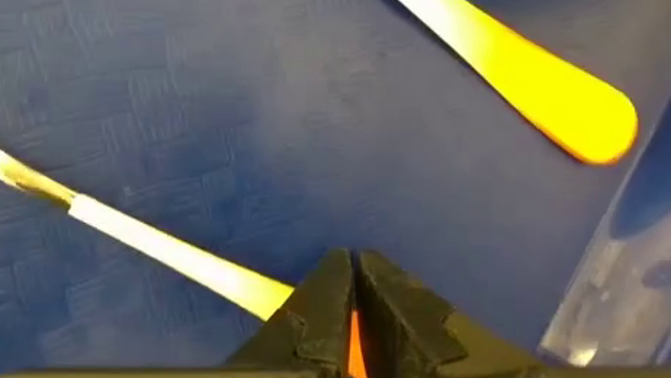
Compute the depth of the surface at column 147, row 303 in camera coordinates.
Roughly 0.111 metres.
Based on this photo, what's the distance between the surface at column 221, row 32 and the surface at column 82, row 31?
Roughly 0.030 metres.
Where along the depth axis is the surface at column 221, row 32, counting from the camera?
Its depth is about 0.108 metres.
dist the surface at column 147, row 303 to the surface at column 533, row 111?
roughly 0.117 metres
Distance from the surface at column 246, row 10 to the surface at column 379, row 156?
0.050 metres or so.
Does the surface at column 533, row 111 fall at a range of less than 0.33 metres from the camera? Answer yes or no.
Yes.
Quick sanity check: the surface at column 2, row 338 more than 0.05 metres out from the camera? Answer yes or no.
Yes.
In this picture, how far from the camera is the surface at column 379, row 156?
The surface at column 379, row 156 sits about 0.126 metres away.
